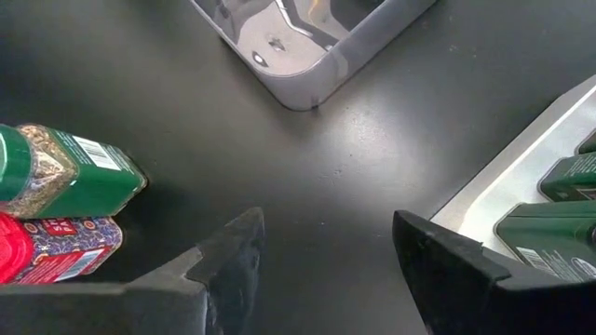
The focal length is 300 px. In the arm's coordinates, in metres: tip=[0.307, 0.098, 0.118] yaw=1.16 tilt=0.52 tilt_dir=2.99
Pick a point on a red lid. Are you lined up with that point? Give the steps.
Red lid: at (15, 238)
Spot straight below the gripper: (339, 217)
Error right in the image ≈ -0.174 m
Error up in the image ≈ -0.012 m
Image right, in the arm's axes = (cos(yaw), sin(yaw)) = (cos(1.16), sin(1.16)) = (0.399, 0.917)
Image up, in the arm's axes = (-sin(yaw), cos(yaw)) = (-0.917, 0.399)
Move = error right × image right + error up × image up = -0.174 × (0.399, 0.917) + (-0.012) × (-0.917, 0.399) = (-0.058, -0.164) m
Target = tip + move = (0.307, 0.098) + (-0.058, -0.164) = (0.249, -0.066) m
Distance to move = √((-0.058)² + (-0.164)²) = 0.174 m
Lined up (within 0.02 m)? 0.174 ≥ 0.02, so no
